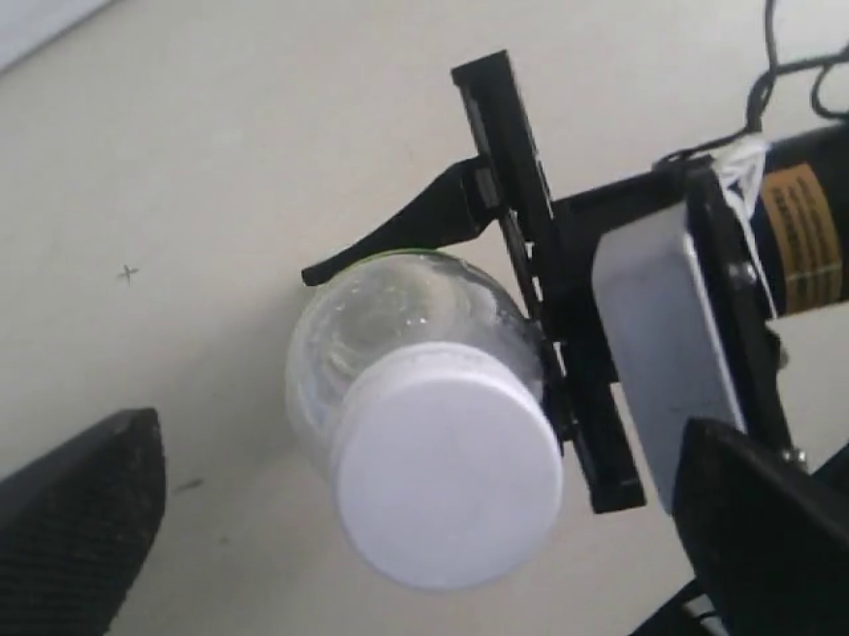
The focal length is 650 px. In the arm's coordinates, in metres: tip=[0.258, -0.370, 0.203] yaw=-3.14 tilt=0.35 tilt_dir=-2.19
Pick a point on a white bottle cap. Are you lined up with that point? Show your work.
White bottle cap: pixel (446, 481)
Going straight down, the gripper lands at: (430, 462)
Offset right in the image: about -0.001 m
Offset up in the image: about 0.003 m
Image right, in the arm's axes = (cos(yaw), sin(yaw)) = (cos(-3.14), sin(-3.14)) = (-1.000, -0.002)
Image up, in the arm's axes = (-sin(yaw), cos(yaw)) = (0.002, -1.000)
Move = offset right * image right + offset up * image up = -0.001 * (-1.000, -0.002) + 0.003 * (0.002, -1.000) = (0.001, -0.003) m
Goal = tip + move = (0.258, -0.370) + (0.001, -0.003) = (0.259, -0.373) m
Distance to move = sqrt(0.001^2 + (-0.003)^2) = 0.003 m
Lined up (within 0.02 m)? 0.003 < 0.02, so yes
